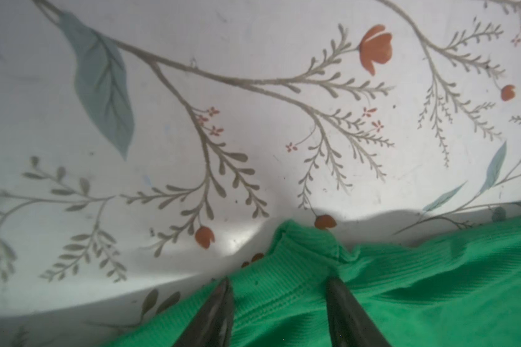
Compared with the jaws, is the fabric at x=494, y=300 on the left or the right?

Easy: right.

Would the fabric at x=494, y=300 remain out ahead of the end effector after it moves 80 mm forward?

nope

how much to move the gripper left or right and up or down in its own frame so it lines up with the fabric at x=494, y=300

It's 162 mm right and 66 mm down in the gripper's frame.

